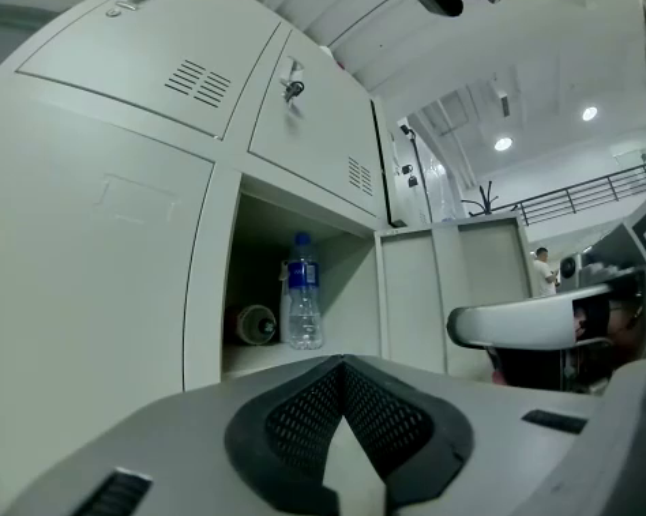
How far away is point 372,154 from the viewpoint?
0.423 m

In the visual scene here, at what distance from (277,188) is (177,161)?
0.110 metres

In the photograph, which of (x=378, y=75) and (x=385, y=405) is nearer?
(x=385, y=405)

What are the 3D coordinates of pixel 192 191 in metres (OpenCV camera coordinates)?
(-0.118, -0.059, 0.167)

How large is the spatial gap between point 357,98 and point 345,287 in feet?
1.573

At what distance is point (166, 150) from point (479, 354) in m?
0.459

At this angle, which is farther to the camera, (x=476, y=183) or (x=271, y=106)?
(x=476, y=183)

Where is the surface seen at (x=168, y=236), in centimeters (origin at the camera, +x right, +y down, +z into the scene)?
(-12.6, -1.7, 14.9)

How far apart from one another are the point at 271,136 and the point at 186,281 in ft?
0.651

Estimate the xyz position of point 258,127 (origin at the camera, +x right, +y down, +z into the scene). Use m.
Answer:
(-0.083, -0.161, 0.226)

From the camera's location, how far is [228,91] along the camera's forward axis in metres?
0.203

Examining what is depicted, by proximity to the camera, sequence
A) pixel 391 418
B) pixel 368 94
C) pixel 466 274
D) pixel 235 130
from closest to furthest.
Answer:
pixel 391 418, pixel 235 130, pixel 466 274, pixel 368 94

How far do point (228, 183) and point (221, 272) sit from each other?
3.53 inches

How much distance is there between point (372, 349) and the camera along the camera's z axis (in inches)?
13.44

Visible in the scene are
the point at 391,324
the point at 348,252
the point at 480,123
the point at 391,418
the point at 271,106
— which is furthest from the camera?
the point at 480,123

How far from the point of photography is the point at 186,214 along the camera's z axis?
16.1 cm

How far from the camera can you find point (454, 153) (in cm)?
445.9

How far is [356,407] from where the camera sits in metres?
0.083

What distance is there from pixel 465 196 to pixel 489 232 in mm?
7166

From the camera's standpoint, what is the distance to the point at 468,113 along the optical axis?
347.6 cm

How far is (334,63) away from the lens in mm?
411

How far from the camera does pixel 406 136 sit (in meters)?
0.660

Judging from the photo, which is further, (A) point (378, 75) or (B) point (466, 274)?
(A) point (378, 75)
